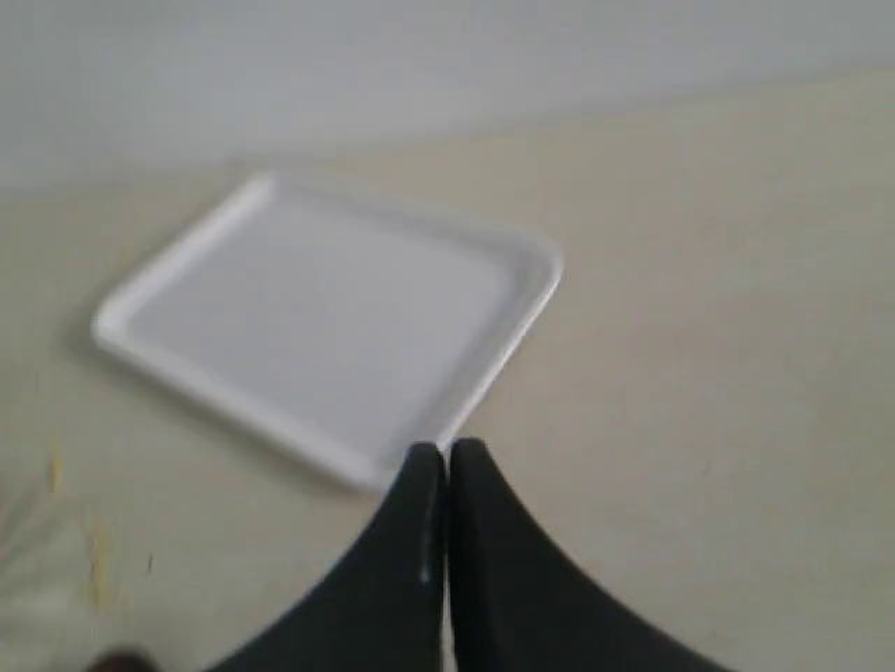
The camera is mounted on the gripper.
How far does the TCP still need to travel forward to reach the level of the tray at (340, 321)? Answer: 28.6 centimetres
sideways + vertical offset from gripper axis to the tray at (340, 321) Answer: Left by 5.9 centimetres, down by 8.1 centimetres
